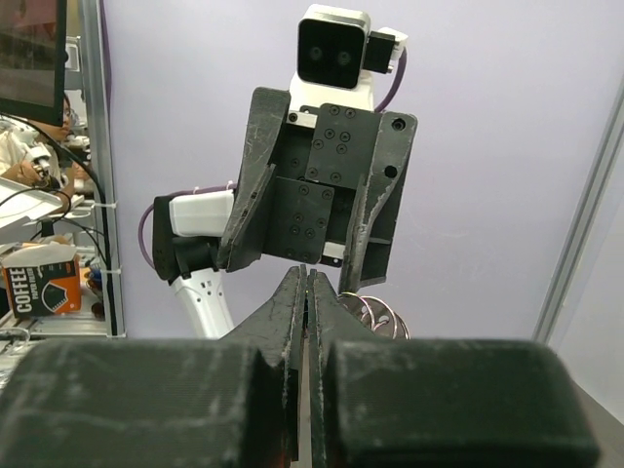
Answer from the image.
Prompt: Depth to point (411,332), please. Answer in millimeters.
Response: 914 mm

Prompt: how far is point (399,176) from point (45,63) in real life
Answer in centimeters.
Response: 51.0 cm

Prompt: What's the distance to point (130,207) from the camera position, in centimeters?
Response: 70.8 cm

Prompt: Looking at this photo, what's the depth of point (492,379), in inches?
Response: 1.3 in

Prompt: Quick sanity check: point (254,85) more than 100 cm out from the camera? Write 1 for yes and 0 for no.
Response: 0

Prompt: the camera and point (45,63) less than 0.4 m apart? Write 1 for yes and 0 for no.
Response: 0

